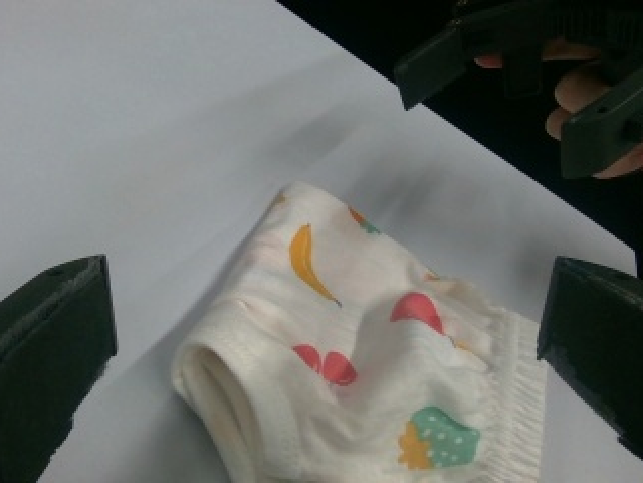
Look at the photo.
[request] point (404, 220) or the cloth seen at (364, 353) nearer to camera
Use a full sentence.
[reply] When point (404, 220) and the cloth seen at (364, 353) are compared by distance to the camera, the closer is the cloth seen at (364, 353).
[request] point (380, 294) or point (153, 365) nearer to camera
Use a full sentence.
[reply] When point (380, 294) and point (153, 365) are compared by distance to the camera, the closer is point (153, 365).
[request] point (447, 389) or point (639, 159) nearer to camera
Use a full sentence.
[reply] When point (447, 389) and point (639, 159) are compared by distance to the camera, the closer is point (447, 389).
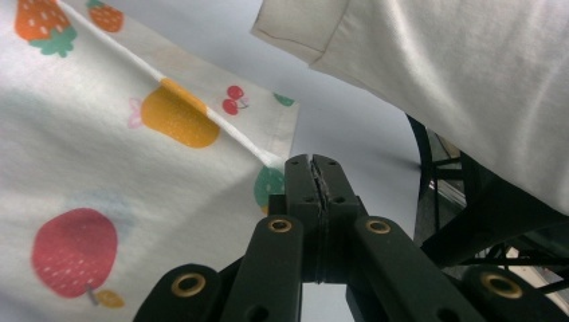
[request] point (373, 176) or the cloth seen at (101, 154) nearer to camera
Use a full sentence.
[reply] When point (373, 176) and the cloth seen at (101, 154) are compared by distance to the camera, the closer is the cloth seen at (101, 154).
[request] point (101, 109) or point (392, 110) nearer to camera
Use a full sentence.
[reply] When point (101, 109) and point (392, 110) are compared by distance to the camera, the closer is point (101, 109).
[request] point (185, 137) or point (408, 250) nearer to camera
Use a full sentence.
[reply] When point (185, 137) and point (408, 250) are compared by distance to the camera, the closer is point (408, 250).
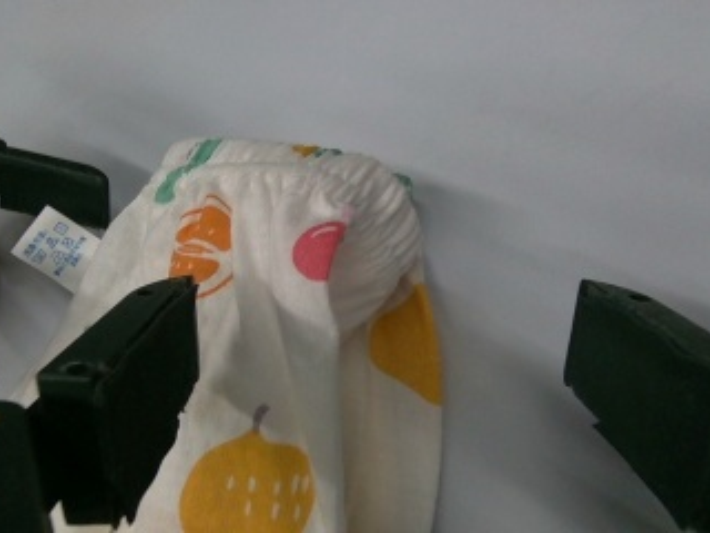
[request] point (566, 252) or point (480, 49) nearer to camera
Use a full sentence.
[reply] When point (566, 252) and point (480, 49) are compared by distance to the camera, the closer is point (566, 252).
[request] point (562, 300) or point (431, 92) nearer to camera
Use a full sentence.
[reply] When point (562, 300) and point (431, 92) are compared by distance to the camera, the closer is point (562, 300).
